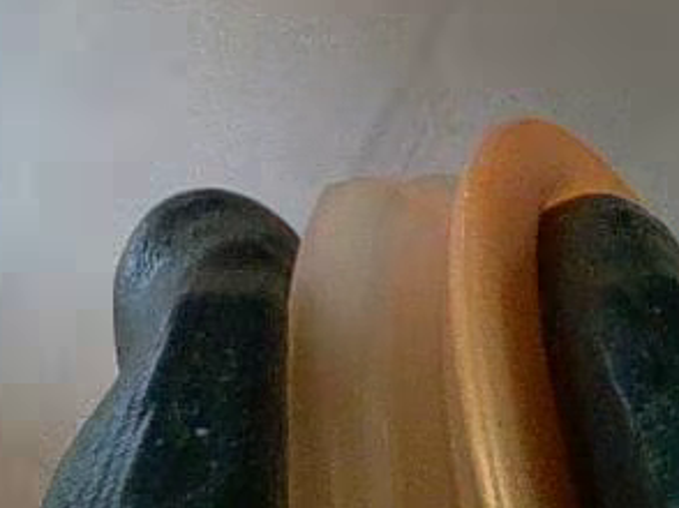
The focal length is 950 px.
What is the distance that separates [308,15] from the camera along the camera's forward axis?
631 mm

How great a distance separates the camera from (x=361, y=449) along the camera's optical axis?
73 mm

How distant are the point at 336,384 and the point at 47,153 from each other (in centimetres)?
61.3

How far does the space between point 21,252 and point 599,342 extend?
2.096ft

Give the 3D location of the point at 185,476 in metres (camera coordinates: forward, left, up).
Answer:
(0.061, 0.010, -0.014)

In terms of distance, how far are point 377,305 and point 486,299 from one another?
1.1 centimetres

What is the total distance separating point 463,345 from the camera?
0.233 feet

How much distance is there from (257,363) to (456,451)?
0.02 meters

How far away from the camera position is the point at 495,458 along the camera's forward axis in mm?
66

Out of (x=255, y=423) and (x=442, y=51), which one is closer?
(x=255, y=423)

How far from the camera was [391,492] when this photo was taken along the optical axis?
70 mm

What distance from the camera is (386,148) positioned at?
2.092ft

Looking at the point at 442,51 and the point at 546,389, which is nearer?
the point at 546,389

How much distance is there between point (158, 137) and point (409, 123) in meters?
0.17

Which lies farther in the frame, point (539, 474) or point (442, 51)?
point (442, 51)

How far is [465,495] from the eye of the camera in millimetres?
67

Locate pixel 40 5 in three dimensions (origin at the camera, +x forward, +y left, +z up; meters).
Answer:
(0.641, 0.208, 0.173)

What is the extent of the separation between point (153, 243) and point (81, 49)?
0.58 meters

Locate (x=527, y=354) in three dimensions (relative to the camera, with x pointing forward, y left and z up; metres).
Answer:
(0.074, -0.015, -0.008)

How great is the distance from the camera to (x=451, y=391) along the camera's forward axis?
71 millimetres

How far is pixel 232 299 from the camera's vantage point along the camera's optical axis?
0.245 feet
